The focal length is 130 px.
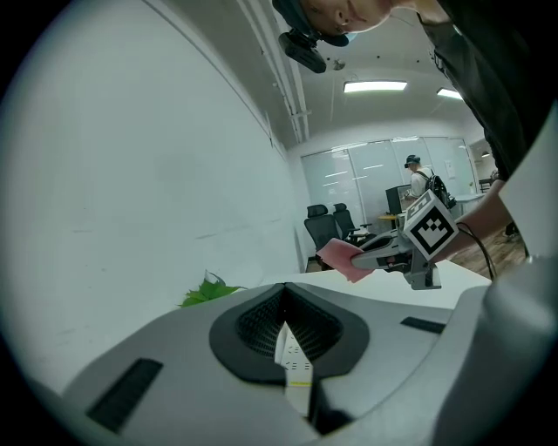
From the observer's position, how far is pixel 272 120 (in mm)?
1839

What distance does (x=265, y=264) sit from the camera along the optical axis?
0.81 m

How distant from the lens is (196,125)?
415 mm

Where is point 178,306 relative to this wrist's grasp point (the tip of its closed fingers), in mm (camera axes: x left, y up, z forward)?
(275, -168, 148)

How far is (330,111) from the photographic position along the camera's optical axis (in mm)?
2277

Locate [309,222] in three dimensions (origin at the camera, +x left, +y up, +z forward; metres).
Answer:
(-0.392, -0.005, 1.755)

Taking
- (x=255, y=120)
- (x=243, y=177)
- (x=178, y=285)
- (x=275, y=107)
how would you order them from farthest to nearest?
1. (x=275, y=107)
2. (x=255, y=120)
3. (x=243, y=177)
4. (x=178, y=285)

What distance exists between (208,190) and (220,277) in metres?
0.33

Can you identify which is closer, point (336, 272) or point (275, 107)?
point (336, 272)

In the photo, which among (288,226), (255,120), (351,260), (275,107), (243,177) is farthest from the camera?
(275,107)

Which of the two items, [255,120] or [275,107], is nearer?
[255,120]

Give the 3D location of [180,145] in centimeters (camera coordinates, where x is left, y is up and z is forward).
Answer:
(33.8, 26.4, 34.6)

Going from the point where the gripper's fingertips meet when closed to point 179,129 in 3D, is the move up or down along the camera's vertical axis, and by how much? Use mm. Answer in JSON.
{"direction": "up", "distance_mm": 380}

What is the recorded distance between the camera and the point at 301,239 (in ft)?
7.91

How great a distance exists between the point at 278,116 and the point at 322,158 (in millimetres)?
1311

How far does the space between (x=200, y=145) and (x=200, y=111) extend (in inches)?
7.23

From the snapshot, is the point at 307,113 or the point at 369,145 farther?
the point at 369,145

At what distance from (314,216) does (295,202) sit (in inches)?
29.54

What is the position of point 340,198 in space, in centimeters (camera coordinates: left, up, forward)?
(-126.1, 50.4, 258.5)

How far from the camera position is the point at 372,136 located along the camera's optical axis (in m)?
2.19

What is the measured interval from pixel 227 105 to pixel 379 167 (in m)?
2.97

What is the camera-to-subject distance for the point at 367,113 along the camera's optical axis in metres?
2.11

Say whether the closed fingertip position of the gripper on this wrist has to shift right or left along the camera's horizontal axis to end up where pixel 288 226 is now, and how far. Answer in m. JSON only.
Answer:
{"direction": "right", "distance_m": 0.090}

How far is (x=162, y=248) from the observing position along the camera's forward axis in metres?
0.27

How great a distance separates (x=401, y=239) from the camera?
18.4 centimetres

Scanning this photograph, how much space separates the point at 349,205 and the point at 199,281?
283.8 cm

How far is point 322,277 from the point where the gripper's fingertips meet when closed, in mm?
581
